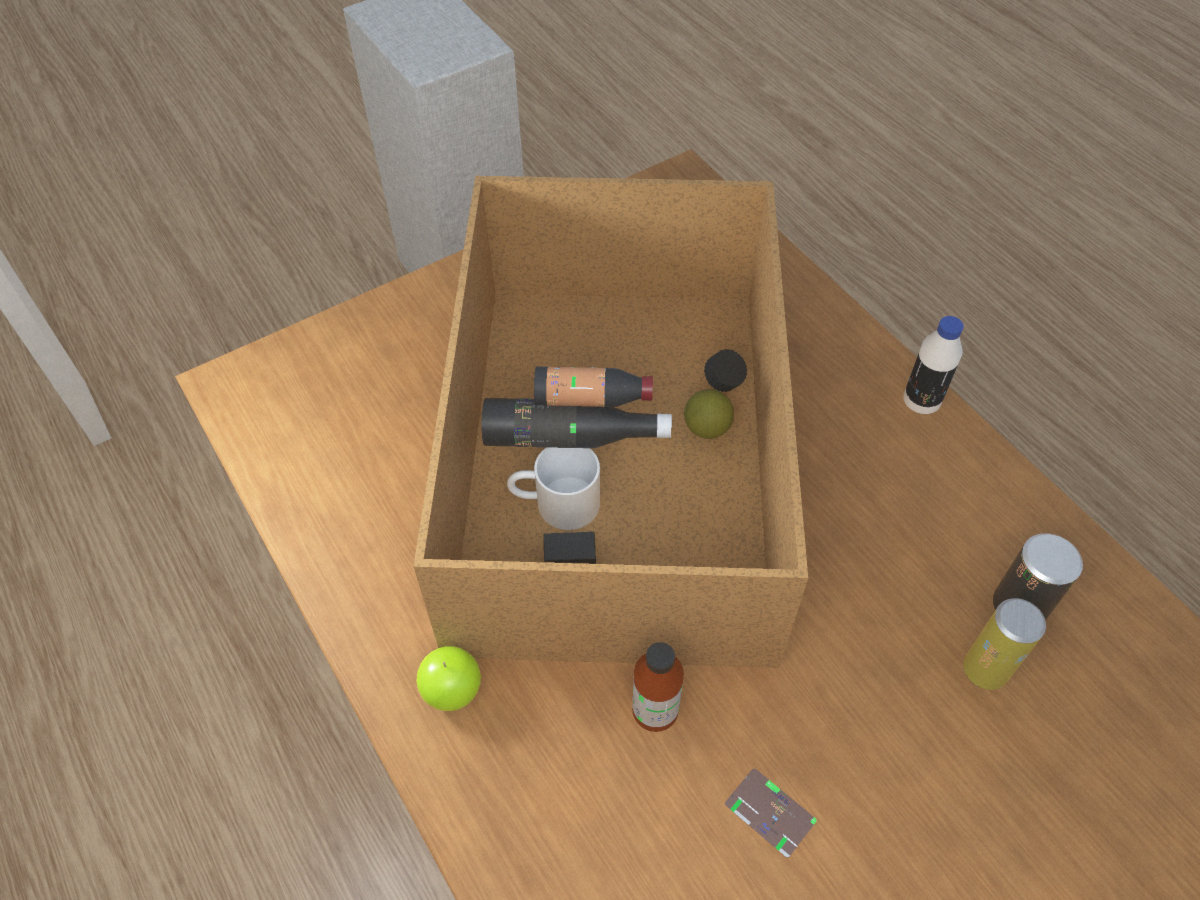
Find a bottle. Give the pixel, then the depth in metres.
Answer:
[657, 688], 1.106 metres

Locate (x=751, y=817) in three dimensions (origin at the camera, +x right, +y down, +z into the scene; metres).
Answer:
(0.164, 0.397, 1.138)

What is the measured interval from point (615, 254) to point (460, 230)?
982 millimetres

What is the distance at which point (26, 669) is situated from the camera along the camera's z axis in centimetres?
214.7

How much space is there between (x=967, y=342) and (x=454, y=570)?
1.94 m

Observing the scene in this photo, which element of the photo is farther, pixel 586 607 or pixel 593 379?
pixel 593 379

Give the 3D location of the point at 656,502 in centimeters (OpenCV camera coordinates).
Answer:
(7.4, 6.8, 137.1)

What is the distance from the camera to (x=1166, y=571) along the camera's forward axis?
226.2 centimetres

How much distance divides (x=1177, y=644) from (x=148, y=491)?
6.784 feet

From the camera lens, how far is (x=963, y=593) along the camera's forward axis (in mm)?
1295

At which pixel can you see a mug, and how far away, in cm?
(563, 478), 138.9 cm

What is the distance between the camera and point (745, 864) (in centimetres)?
111.1

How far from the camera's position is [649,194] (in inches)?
55.99

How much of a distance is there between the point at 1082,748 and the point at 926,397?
1.592 feet

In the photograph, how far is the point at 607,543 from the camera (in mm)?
1336

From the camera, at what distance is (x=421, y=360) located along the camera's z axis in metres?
1.52

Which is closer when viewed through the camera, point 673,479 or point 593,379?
point 593,379

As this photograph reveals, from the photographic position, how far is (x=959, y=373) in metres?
2.58

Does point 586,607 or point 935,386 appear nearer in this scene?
point 586,607
